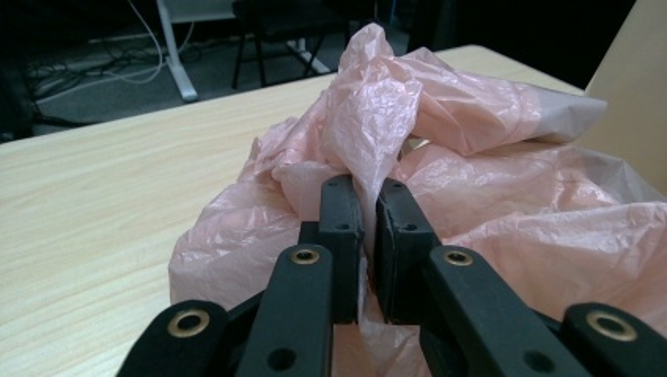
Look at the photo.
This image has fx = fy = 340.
In three-dimensional space, how far apart are the spot at (x=216, y=132) and the bag near (x=472, y=181)?
Roughly 33.8cm.
The spot at (x=372, y=120) to the spot at (x=567, y=77), how far?
Roughly 142.3cm.
How far into the scene is the bag near (x=472, y=181), counting from the camera?
Roughly 13.3cm.
Please report the distance between the lens and the spot at (x=353, y=209).
Roughly 8.9cm.
Next: the spot at (x=216, y=132) or the spot at (x=567, y=77), which is closer to the camera?
The spot at (x=216, y=132).
What is the depth value of the spot at (x=329, y=41)?
Roughly 231.4cm.
Depth estimate for the spot at (x=372, y=120), please.
Roughly 11.3cm.
For the log: distance between the spot at (x=329, y=41) and the spot at (x=541, y=146)?
Roughly 238.2cm.
